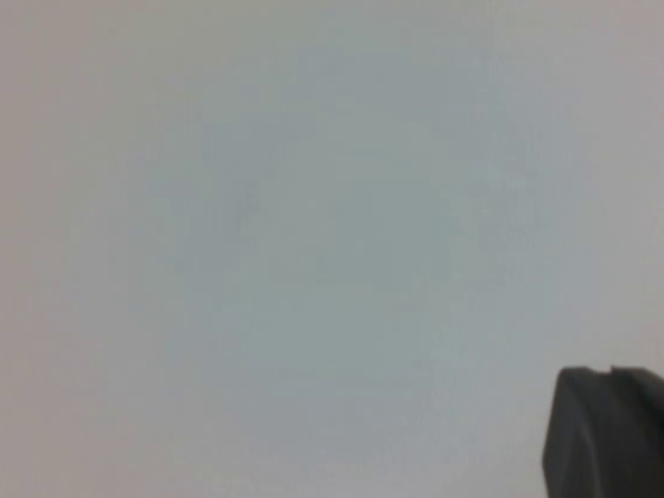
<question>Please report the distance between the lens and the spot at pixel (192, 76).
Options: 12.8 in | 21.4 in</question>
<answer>12.8 in</answer>
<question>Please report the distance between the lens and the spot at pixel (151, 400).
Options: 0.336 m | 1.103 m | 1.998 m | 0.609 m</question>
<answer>0.336 m</answer>
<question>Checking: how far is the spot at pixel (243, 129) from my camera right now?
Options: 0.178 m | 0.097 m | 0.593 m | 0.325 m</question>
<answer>0.325 m</answer>
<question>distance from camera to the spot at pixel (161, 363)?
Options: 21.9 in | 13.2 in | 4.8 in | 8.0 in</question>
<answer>13.2 in</answer>
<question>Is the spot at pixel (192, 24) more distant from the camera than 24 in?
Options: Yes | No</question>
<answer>No</answer>
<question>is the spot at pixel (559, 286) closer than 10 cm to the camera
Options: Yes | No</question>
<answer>No</answer>
